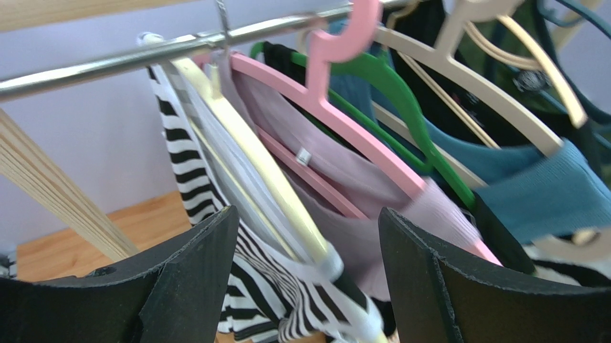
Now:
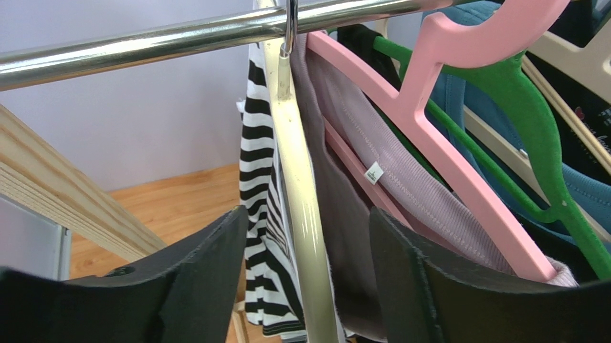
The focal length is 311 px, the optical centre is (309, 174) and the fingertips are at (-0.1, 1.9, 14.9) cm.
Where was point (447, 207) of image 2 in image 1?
[361, 168]
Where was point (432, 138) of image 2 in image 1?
[336, 116]
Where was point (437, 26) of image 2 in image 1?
[318, 37]
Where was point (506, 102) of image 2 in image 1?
[384, 88]
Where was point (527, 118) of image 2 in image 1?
[397, 96]
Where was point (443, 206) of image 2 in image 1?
[358, 168]
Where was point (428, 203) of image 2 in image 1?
[348, 169]
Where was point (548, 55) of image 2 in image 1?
[418, 56]
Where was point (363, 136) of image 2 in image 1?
[288, 130]
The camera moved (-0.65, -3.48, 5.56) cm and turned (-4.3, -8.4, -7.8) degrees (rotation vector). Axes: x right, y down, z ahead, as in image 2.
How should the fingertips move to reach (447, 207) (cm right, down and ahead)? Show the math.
Match in image 1: (361, 168)
Lens distortion: small
Corrected for the turn = (361, 168) rotated by (4.3, 8.4, 7.8) degrees = (412, 155)
Parallax in y = 155 − 207 = -52 px
Pixels from centre = 155 − 174 = -19 px
Depth = (focal length × move down − pixels from centre × move ahead) ÷ parallax = (311 × (-3.48) − (-19) × 5.56) ÷ (-52) = (-1082.28 − (-105.64)) ÷ (-52) = -976.64 ÷ (-52) = 18.8 cm
Right of the camera = (x − centre x) × depth ÷ focal length = (447 − 309) × 18.8 ÷ 311 = 8.3 cm
Down from the camera = (y − centre y) × depth ÷ focal length = (207 − 174) × 18.8 ÷ 311 = 2.0 cm
From the fingertips = (right, down, depth) − fingertips = (8.3, 2.0, 18.8) − (-0.1, 1.9, 14.9) = (8.4, 0.1, 3.9) cm
Would closing now pinch that exact spot? no
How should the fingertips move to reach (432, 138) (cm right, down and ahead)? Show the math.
Match in image 1: (336, 116)
Lens distortion: small
Corrected for the turn = (336, 116) rotated by (4.3, 8.4, 7.8) degrees = (393, 97)
Parallax in y = 97 − 138 = -41 px
Pixels from centre = 97 − 174 = -77 px
Depth = (focal length × move down − pixels from centre × move ahead) ÷ parallax = (311 × (-3.48) − (-77) × 5.56) ÷ (-41) = (-1082.28 − (-428.12)) ÷ (-41) = -654.16 ÷ (-41) = 16.0 cm
Right of the camera = (x − centre x) × depth ÷ focal length = (432 − 309) × 16.0 ÷ 311 = 6.3 cm
Down from the camera = (y − centre y) × depth ÷ focal length = (138 − 174) × 16.0 ÷ 311 = -1.9 cm
From the fingertips = (right, down, depth) − fingertips = (6.3, -1.9, 16.0) − (-0.1, 1.9, 14.9) = (6.4, -3.8, 1.1) cm
Would closing now pinch that exact spot? no
